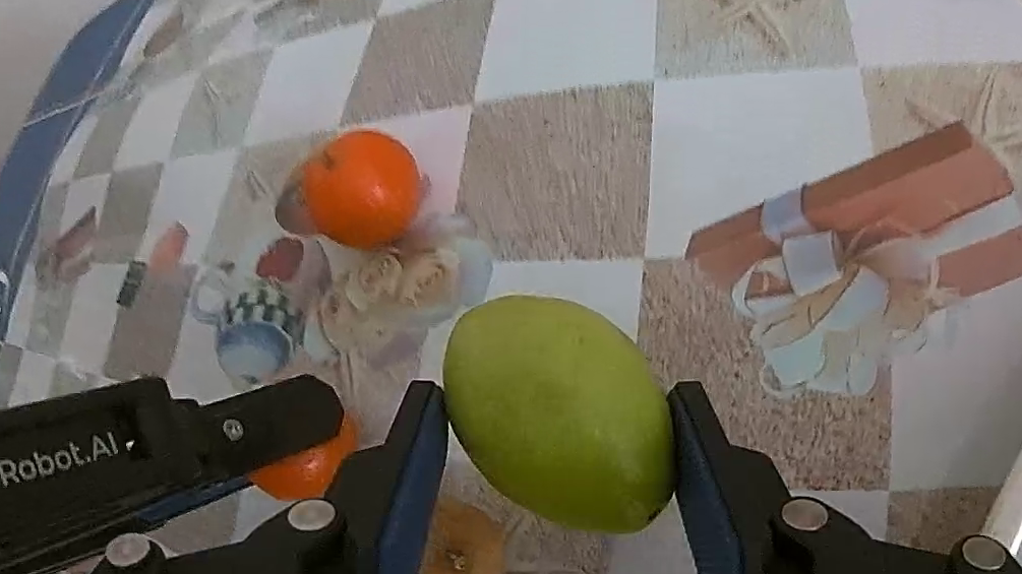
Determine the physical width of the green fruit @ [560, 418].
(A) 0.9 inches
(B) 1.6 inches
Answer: B
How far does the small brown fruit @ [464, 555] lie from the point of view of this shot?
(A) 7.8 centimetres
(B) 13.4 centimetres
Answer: B
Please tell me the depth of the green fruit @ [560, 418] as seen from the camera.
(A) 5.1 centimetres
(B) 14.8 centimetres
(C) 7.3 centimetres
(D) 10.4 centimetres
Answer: D
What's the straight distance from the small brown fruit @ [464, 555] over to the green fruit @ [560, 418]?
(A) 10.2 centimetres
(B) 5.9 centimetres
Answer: B
